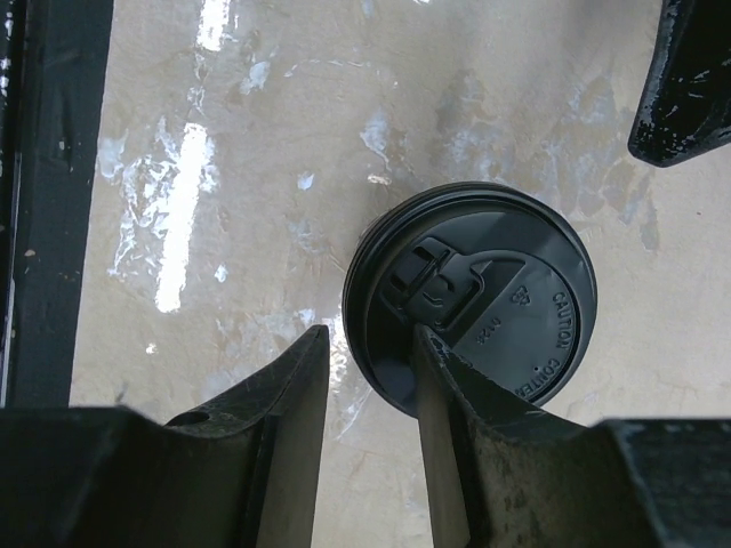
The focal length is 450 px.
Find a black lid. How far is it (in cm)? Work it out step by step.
Pixel: (473, 262)
Edges: (344, 307), (595, 285)
Size in pixels = √((595 - 344)² + (307 - 285)²) = 252 px
Physical size ≈ 8.7 cm
Distance = focal length · physical size / size in pixels = 450 · 8.7 / 252 = 15.5 cm
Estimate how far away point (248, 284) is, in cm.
25.7
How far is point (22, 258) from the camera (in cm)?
23.7
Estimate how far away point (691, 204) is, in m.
0.29
